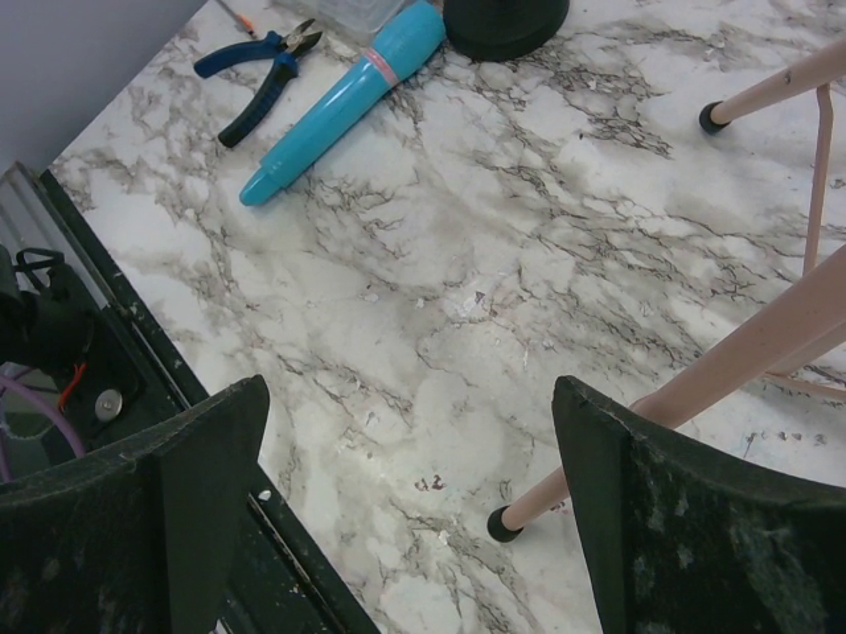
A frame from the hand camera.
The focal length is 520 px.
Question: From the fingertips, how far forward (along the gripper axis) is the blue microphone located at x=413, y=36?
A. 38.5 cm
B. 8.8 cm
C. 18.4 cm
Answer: A

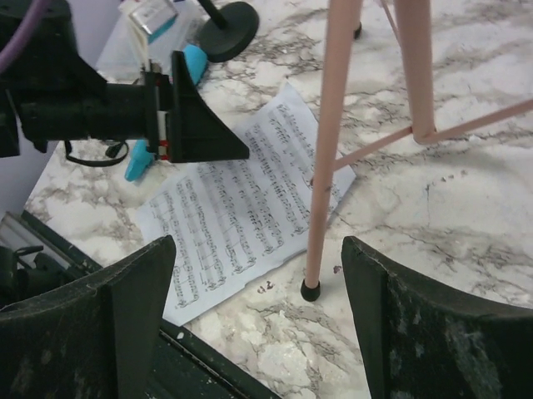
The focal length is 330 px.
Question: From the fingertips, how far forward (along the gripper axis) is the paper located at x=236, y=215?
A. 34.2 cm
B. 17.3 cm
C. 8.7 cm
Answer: B

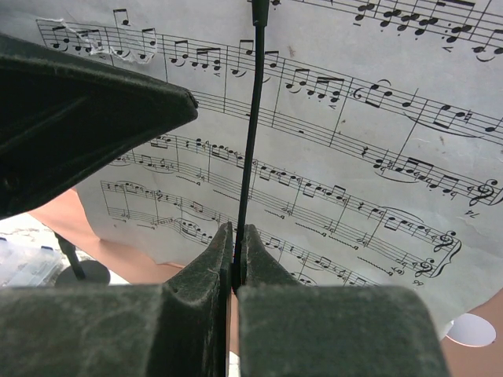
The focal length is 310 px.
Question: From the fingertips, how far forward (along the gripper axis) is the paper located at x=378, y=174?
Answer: 1.4 cm.

